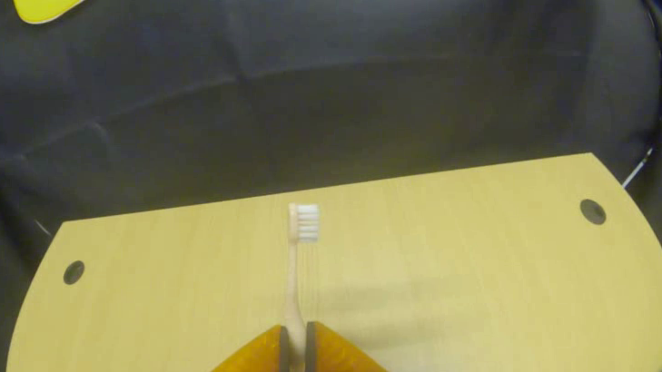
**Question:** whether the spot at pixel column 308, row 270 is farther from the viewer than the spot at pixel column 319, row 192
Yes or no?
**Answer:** no

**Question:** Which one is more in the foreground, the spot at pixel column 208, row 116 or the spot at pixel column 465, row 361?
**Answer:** the spot at pixel column 465, row 361

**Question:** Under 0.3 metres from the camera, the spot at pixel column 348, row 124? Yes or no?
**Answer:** no

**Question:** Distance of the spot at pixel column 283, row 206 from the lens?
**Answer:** 0.434 metres

